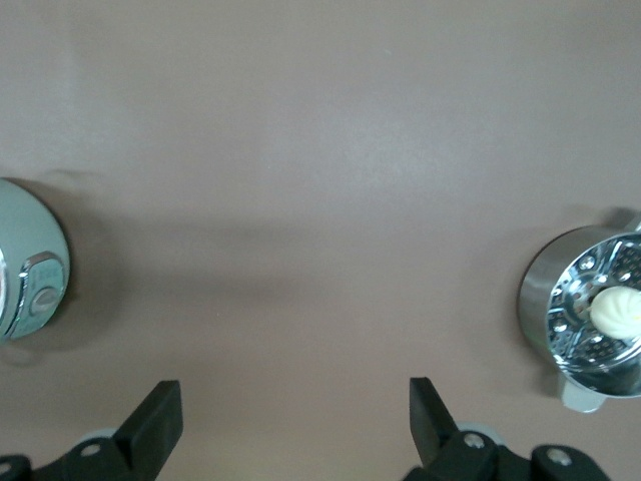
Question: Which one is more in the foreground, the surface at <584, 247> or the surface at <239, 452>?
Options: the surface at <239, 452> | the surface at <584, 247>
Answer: the surface at <584, 247>

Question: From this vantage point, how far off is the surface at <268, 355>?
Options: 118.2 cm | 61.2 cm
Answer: 61.2 cm

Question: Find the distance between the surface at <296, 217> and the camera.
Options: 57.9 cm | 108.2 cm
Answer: 57.9 cm

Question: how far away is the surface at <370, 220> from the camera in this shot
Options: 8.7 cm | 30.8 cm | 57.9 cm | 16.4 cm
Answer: 57.9 cm

